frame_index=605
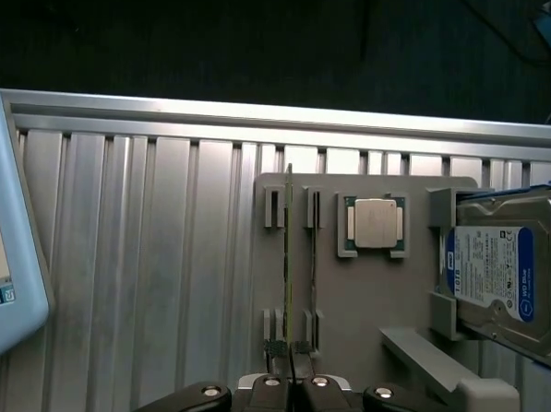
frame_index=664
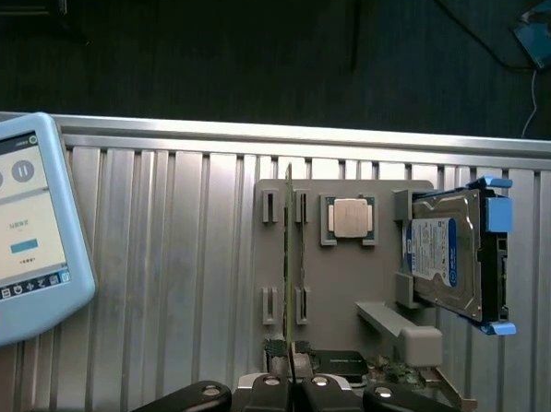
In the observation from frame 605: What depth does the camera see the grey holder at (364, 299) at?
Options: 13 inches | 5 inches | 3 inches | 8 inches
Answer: 13 inches
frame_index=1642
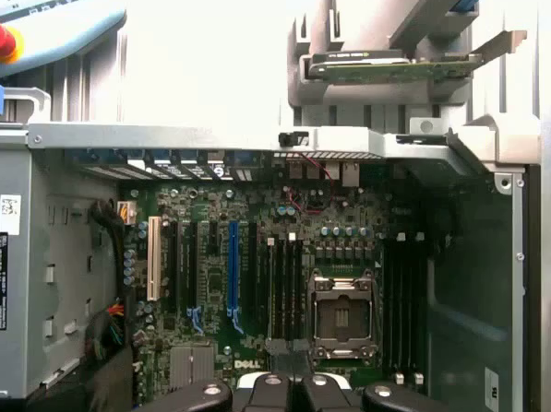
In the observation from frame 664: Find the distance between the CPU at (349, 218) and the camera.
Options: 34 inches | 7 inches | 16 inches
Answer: 16 inches
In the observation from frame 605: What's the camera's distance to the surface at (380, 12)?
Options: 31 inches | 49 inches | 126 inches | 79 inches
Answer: 49 inches
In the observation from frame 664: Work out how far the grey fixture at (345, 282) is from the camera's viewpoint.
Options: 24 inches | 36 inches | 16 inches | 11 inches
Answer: 16 inches
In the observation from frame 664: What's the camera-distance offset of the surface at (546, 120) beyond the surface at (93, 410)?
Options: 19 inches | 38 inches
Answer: 38 inches
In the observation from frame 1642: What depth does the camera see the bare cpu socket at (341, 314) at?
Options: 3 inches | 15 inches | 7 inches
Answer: 15 inches
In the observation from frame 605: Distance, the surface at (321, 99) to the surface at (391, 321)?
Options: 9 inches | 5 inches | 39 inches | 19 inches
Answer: 39 inches
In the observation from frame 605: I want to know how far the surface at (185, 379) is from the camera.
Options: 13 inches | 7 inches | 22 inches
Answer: 13 inches
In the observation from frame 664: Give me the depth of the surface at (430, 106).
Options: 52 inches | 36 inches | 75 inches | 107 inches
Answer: 52 inches
